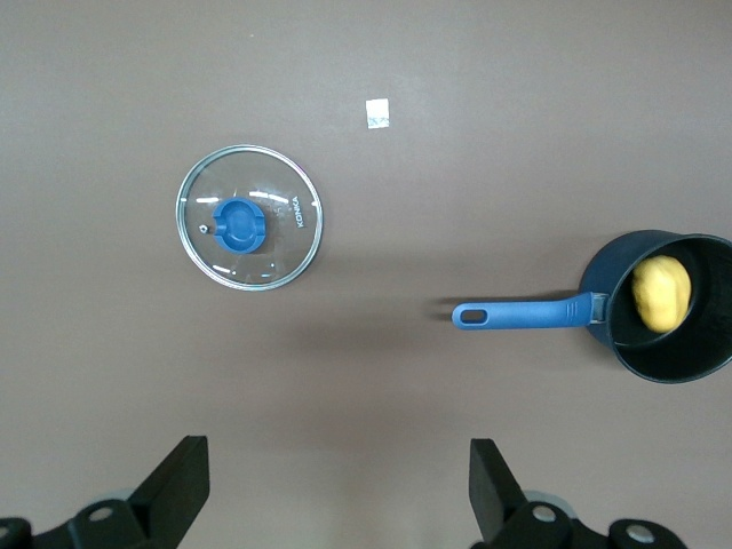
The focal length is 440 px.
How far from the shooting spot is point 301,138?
50.9cm

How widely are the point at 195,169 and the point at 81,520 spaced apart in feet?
1.540

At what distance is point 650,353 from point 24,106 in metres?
0.795

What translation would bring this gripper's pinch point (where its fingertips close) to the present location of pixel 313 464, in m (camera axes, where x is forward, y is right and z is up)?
(0.446, -0.066, -0.194)

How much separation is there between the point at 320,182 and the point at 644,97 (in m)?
0.385

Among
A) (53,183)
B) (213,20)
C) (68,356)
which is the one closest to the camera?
(213,20)

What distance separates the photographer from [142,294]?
21.64 inches

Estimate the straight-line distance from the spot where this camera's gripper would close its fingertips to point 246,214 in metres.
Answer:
0.361

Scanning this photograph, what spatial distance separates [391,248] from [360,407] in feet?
0.714

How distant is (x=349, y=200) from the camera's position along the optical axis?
52.6 centimetres

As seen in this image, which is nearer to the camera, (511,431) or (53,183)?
(53,183)

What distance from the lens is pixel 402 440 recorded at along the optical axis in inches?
23.73

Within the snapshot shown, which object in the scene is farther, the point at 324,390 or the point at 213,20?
the point at 324,390

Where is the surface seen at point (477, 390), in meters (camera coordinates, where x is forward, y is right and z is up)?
(0.587, 0.143, -0.147)

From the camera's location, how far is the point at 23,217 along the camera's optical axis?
52.5 cm

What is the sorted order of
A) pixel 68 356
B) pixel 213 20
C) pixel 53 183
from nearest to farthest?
pixel 213 20 → pixel 53 183 → pixel 68 356

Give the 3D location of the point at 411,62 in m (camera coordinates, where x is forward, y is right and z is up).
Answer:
(0.491, 0.046, 0.242)

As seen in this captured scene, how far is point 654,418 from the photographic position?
1.970 feet

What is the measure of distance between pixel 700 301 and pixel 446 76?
16.20 inches

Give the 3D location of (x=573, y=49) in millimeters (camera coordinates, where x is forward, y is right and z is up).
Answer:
(490, 228, 256)

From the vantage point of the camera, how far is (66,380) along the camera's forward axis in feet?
1.888

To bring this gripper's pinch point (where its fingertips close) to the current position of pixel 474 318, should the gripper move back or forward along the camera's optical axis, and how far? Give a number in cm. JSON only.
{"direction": "forward", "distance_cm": 30.7}

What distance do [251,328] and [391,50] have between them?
36.9 centimetres

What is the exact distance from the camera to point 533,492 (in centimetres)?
62.3

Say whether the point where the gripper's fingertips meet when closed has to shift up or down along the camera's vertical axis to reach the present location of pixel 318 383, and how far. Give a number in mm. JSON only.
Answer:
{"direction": "down", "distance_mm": 74}

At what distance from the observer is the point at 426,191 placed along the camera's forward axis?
52.5 centimetres
